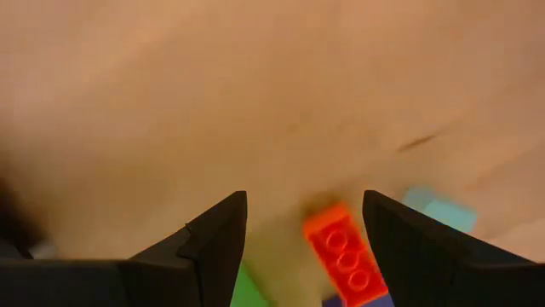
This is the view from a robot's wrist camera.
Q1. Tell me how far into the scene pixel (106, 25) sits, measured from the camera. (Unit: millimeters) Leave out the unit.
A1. 168

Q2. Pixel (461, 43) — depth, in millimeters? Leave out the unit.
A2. 180

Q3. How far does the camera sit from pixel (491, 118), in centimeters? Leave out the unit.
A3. 19.3

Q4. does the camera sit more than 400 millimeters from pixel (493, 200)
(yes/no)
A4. no

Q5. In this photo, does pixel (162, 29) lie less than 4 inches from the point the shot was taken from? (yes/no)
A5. no

